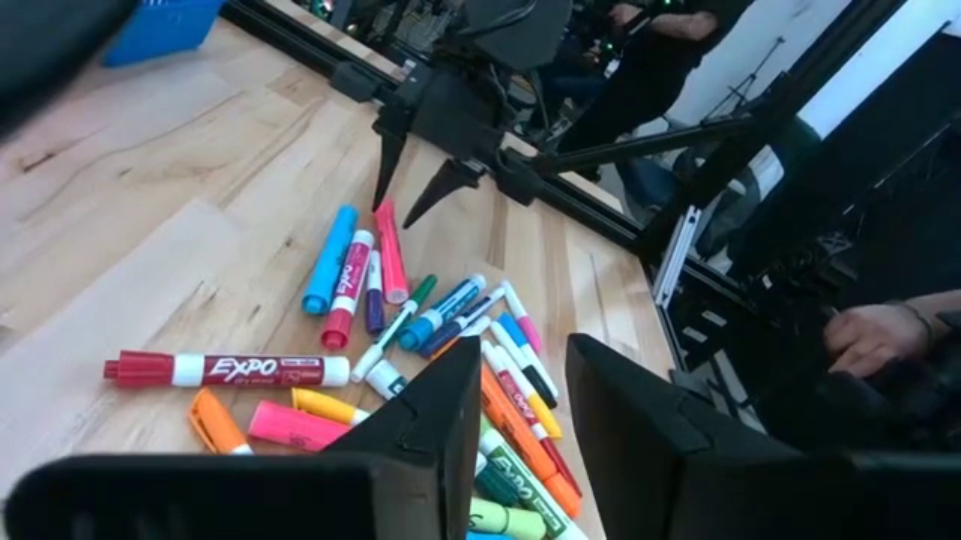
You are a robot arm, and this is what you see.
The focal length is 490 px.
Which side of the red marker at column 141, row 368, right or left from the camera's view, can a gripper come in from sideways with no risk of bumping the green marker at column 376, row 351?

left

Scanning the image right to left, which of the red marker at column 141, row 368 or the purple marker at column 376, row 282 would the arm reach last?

the red marker

